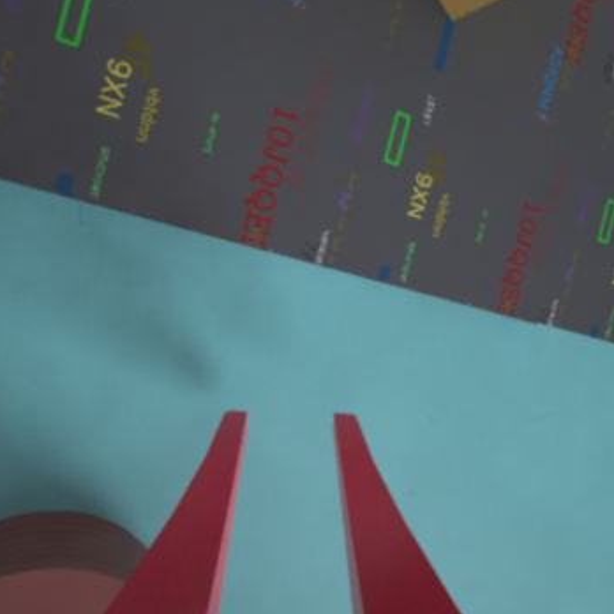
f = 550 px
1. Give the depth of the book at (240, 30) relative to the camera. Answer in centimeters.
Its depth is about 8.3 cm.
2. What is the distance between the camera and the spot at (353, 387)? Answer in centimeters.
Roughly 13.2 cm.
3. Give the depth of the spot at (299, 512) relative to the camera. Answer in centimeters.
Somewhere near 13.2 cm.
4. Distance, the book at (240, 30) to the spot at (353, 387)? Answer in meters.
Around 0.082 m.
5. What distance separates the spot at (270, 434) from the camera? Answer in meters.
Roughly 0.126 m.
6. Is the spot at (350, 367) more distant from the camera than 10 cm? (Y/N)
Y
